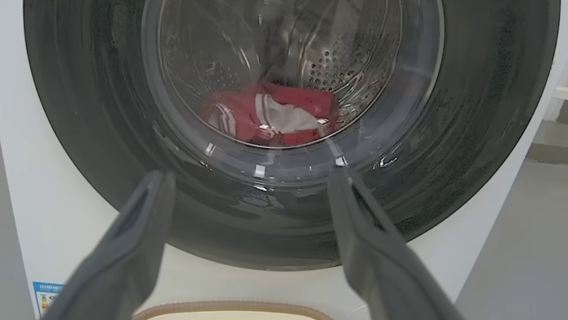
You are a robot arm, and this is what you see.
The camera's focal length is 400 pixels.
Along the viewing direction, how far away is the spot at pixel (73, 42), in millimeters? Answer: 311
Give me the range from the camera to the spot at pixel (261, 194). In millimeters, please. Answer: 430
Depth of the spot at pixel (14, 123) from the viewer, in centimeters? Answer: 36.4
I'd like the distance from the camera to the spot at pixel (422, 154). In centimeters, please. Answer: 41.3
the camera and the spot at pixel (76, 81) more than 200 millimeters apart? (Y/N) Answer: Y
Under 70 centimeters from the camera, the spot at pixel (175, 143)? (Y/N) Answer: Y
